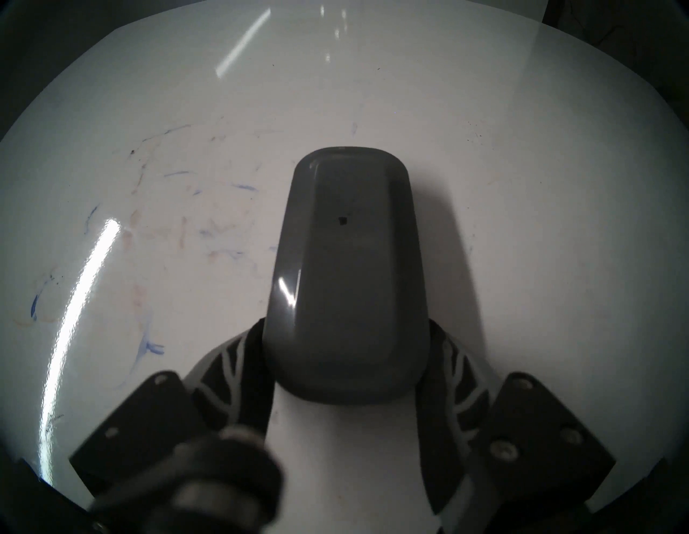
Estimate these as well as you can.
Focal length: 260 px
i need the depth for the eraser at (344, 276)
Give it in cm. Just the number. 9.6
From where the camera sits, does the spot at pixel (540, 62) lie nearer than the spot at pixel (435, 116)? no
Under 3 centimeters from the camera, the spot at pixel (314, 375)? no
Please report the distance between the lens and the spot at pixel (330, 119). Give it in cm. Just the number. 19.1
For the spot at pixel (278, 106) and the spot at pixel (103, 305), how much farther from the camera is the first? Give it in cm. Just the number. 8.1
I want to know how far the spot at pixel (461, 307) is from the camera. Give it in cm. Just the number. 12.1
